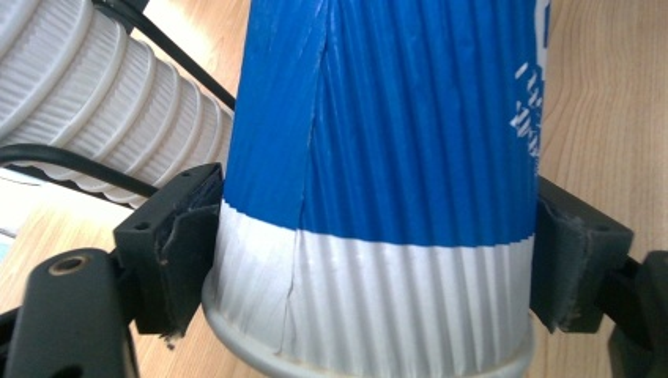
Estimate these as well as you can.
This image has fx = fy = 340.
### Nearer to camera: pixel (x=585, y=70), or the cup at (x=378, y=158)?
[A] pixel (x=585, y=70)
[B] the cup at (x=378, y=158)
[B] the cup at (x=378, y=158)

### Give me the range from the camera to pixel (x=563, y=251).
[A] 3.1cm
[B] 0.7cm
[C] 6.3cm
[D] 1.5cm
[C] 6.3cm

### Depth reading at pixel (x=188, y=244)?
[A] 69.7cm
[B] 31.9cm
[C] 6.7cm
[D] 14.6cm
[C] 6.7cm

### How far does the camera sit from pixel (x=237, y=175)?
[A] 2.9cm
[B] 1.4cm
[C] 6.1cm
[C] 6.1cm

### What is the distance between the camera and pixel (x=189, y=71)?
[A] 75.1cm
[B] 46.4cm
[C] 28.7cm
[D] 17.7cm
[D] 17.7cm

